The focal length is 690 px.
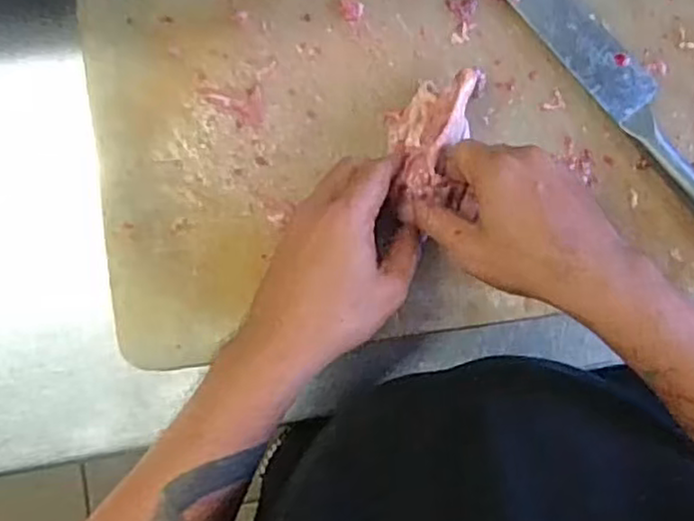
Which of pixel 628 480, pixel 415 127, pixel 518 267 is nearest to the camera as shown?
pixel 628 480

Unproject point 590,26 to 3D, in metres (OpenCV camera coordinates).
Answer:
(0.175, -0.169, 0.464)

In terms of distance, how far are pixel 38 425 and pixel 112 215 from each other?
14.7 centimetres

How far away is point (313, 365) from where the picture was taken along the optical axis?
0.388 meters

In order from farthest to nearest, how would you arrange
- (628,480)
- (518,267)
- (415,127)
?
(415,127) > (518,267) > (628,480)

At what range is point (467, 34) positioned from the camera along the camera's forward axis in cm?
47.2

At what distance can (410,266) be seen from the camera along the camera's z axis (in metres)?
0.419

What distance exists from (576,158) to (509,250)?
13.6 centimetres

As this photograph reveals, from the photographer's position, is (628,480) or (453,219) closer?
(628,480)

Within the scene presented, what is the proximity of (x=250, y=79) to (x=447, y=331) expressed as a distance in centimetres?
22.0

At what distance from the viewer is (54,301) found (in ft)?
1.653

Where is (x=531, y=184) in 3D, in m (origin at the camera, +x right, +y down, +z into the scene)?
(0.104, -0.043, 0.372)

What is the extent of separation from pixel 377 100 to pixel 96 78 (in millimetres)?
183

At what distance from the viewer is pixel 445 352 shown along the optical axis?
1.644ft

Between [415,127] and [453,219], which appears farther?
[415,127]

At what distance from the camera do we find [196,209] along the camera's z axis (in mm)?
485

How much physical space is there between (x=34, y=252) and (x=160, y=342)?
10.2 centimetres

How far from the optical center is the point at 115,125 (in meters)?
0.488

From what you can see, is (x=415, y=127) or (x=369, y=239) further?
(x=415, y=127)

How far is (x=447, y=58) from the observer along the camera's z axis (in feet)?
1.552

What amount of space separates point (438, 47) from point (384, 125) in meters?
0.068

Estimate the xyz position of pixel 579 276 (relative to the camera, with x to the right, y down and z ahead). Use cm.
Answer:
(12.6, 0.9, 35.7)

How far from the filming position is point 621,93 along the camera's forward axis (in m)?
0.458
